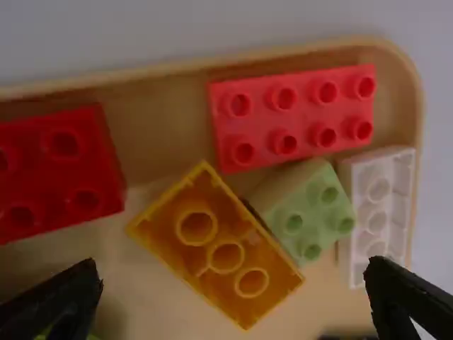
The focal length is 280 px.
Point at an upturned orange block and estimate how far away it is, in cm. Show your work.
Position in the image: (220, 244)
Edge pixels: (185, 281), (255, 218)
Span in the image = sqrt((255 - 185)^2 + (281 - 218)^2) = 94 px
Real span: about 3.2 cm
Depth = focal length * real span / span in the image = 280 * 3.2 / 94 = 9.5 cm
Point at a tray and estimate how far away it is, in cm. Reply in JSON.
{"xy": [163, 106], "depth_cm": 9.7}
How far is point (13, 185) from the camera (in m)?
0.074
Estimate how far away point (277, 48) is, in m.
0.099
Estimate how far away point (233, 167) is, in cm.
10.1
